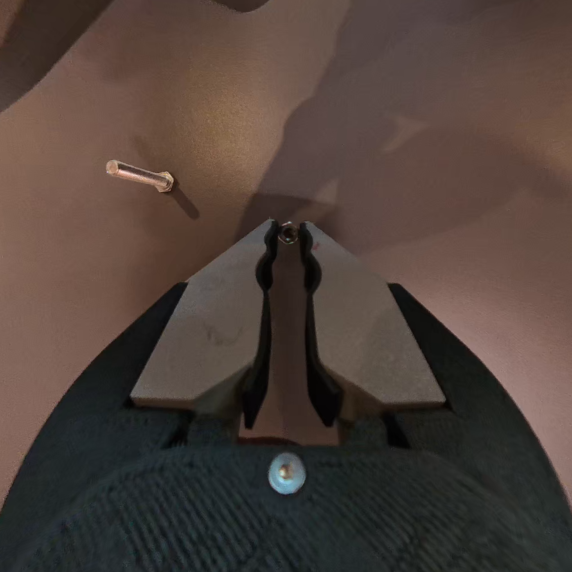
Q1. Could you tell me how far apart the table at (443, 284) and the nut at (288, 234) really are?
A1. The 3D distance between the table at (443, 284) and the nut at (288, 234) comes to 0.078 metres.

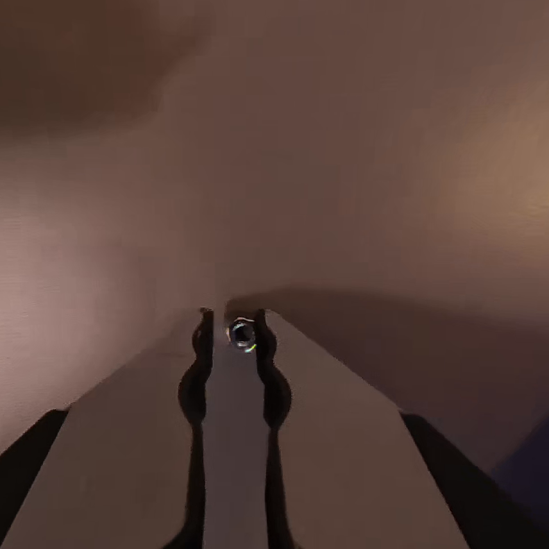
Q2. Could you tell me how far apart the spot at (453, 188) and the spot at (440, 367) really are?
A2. The 3D distance between the spot at (453, 188) and the spot at (440, 367) comes to 0.052 metres.

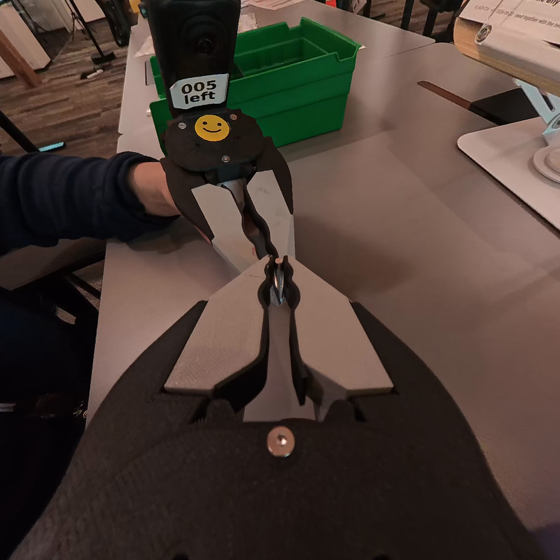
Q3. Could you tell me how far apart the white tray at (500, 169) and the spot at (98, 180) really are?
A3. The 3D distance between the white tray at (500, 169) and the spot at (98, 180) comes to 0.479 metres.

